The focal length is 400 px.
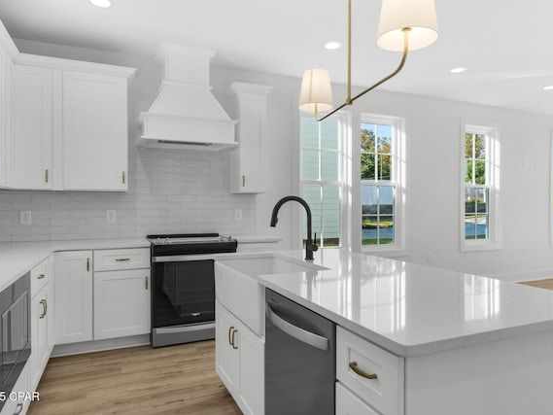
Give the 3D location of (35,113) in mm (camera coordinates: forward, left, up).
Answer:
(3291, 1955, 765)

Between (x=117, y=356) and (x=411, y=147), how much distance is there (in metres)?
4.33

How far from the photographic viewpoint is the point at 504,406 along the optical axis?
1094 millimetres

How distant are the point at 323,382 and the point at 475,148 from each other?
19.2 feet

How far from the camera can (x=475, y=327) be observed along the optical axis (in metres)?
1.04

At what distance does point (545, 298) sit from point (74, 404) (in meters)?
2.55

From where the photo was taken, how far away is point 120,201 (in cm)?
393

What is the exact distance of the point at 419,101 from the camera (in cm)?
551

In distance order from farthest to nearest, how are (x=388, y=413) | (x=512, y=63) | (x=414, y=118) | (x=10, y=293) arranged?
(x=414, y=118)
(x=512, y=63)
(x=10, y=293)
(x=388, y=413)

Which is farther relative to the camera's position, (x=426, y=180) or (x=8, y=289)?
(x=426, y=180)

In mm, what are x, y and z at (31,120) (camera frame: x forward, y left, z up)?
(3282, 1981, 708)

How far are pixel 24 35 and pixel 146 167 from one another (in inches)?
59.6

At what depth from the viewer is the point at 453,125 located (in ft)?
19.0

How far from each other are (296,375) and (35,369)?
184cm

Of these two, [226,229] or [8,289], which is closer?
[8,289]

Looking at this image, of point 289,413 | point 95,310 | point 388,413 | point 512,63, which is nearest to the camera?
point 388,413

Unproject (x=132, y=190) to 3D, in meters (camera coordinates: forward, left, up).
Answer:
(3.98, 1.41, 0.17)

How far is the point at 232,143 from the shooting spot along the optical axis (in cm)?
379

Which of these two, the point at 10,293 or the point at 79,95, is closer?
the point at 10,293

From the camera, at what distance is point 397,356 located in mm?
969

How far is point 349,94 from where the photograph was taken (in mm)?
2109

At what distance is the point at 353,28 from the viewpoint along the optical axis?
338 centimetres

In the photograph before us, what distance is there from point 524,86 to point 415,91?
1.31m
